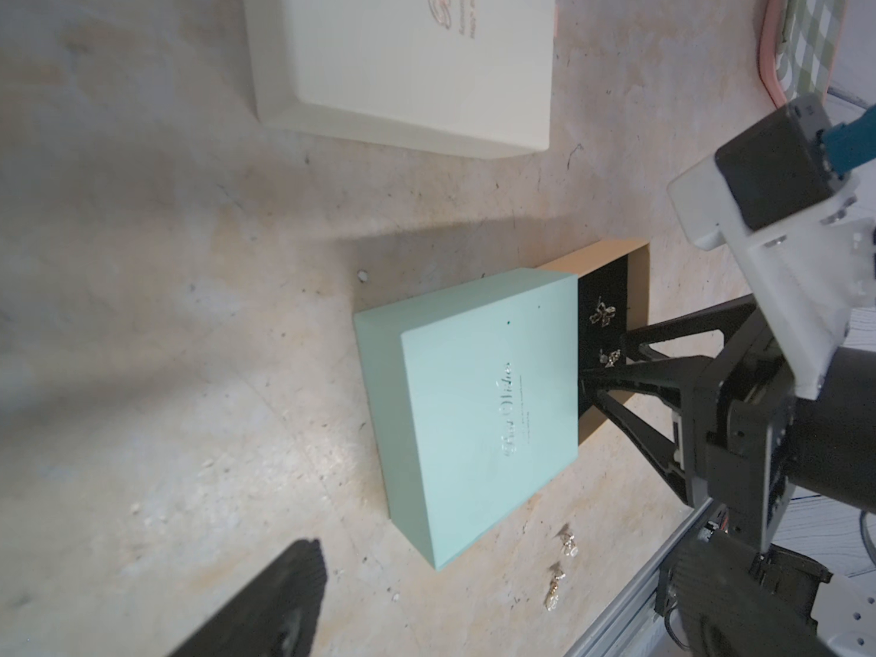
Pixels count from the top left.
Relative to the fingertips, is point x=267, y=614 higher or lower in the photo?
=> lower
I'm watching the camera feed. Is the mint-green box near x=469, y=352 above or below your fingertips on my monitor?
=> above
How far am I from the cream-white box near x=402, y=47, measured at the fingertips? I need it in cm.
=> 12.4 cm
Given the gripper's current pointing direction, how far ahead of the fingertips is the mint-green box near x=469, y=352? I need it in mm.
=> 60 mm
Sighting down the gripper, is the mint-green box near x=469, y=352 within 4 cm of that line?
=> yes
